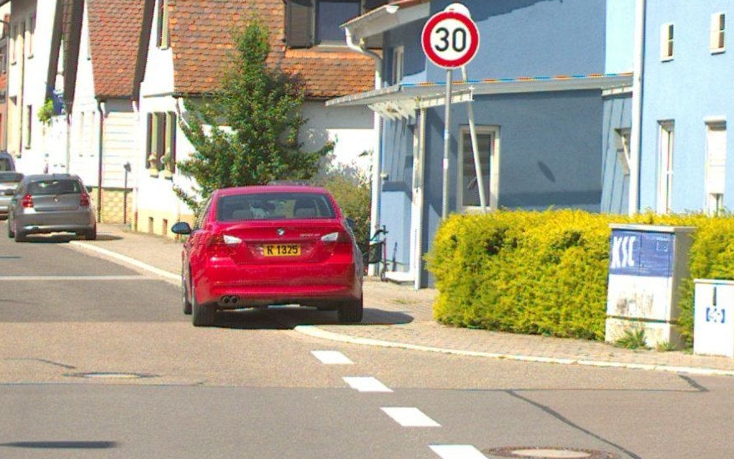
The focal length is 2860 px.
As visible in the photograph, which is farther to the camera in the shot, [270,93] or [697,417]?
[270,93]

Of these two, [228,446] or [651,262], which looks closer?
[228,446]

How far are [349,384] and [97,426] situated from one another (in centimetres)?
449

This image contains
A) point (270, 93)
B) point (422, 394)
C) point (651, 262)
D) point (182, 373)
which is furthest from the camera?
point (270, 93)

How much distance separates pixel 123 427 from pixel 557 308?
1010 cm

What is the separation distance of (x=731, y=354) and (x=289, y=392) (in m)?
5.75

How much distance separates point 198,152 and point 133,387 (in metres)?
42.5

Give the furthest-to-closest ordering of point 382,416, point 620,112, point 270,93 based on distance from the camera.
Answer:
point 270,93 → point 620,112 → point 382,416

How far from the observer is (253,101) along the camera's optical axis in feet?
197

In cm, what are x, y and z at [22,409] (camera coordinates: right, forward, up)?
(-229, 1899, -118)

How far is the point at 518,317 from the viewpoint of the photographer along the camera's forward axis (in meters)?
27.8

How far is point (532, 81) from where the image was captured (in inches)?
1379

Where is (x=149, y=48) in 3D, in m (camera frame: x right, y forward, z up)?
(-5.70, 75.02, 4.71)

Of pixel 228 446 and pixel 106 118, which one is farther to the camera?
pixel 106 118

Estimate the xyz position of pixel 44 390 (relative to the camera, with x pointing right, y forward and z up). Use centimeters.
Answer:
(-233, 2069, -116)

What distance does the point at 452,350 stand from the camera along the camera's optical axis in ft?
83.9

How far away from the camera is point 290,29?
5994 cm

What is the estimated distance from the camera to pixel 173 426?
17.8 m

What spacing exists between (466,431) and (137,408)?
8.26 feet

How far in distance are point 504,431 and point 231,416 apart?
6.23 feet

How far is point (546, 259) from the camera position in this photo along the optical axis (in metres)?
27.4

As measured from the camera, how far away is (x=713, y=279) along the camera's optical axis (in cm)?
2557

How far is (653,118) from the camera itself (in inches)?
1490
